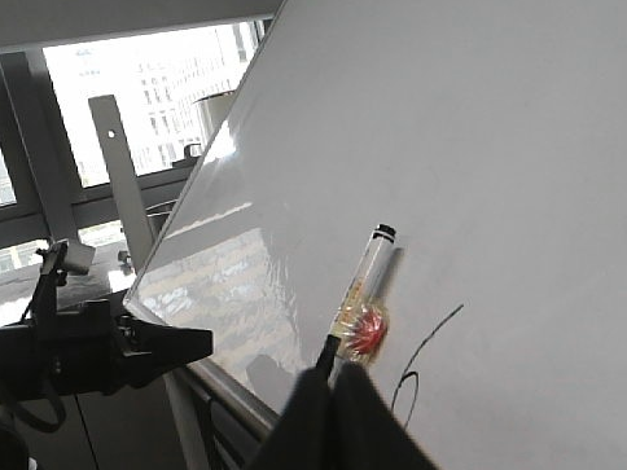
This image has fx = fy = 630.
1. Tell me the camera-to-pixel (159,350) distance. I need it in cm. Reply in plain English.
Estimated at 49.1 cm.
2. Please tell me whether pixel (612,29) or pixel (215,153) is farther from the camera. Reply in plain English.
The farther one is pixel (215,153).
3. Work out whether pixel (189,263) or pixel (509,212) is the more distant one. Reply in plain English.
It's pixel (189,263).
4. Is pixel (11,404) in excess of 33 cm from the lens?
Yes
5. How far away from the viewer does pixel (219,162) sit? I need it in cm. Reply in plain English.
Maybe 89.5 cm.
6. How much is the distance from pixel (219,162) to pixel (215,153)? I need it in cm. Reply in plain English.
I'd say 4.4 cm.
